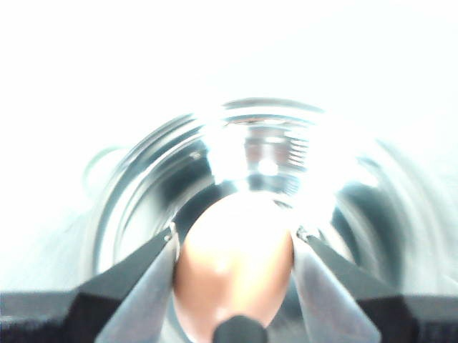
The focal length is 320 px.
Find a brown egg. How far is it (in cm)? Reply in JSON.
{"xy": [234, 264], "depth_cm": 10.8}
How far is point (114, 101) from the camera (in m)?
0.434
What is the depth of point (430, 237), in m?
0.204
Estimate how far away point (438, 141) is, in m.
0.370
